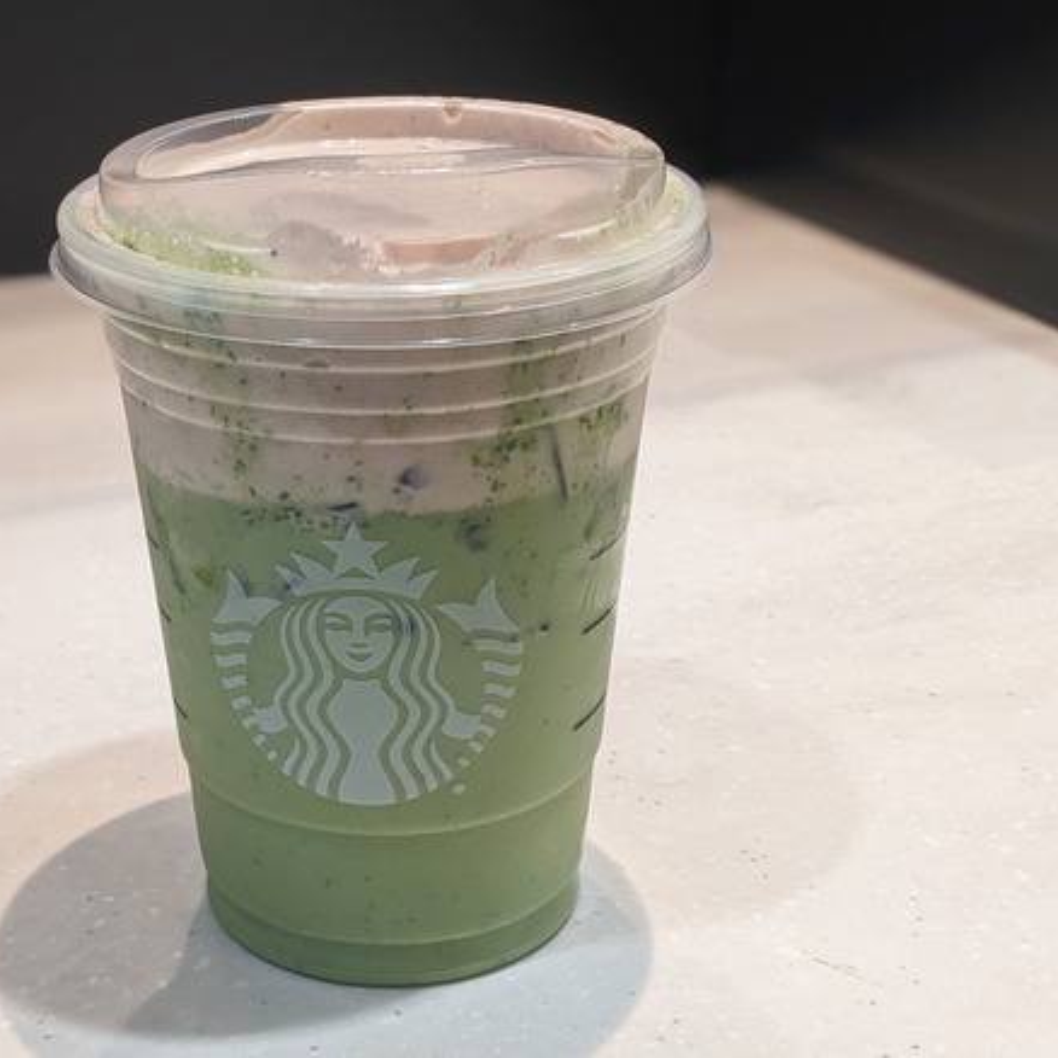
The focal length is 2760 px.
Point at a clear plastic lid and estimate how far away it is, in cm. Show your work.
Pixel: (382, 218)
Edge pixels: (59, 223), (701, 218)
Size in the image = sqrt((701 - 59)^2 + (223 - 218)^2) = 642 px
Actual size: about 10.0 cm
Distance from the camera = focal length * actual size / size in the image = 2760 * 10.0 / 642 = 43.0 cm
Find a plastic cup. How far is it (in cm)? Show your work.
Pixel: (387, 496)
Edge pixels: (380, 105), (394, 981)
Size in the image = sqrt((394 - 380)^2 + (981 - 105)^2) = 876 px
Actual size: about 13.9 cm
Distance from the camera = focal length * actual size / size in the image = 2760 * 13.9 / 876 = 43.8 cm
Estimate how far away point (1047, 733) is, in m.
0.554
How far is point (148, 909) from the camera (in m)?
0.501
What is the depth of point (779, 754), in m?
0.548
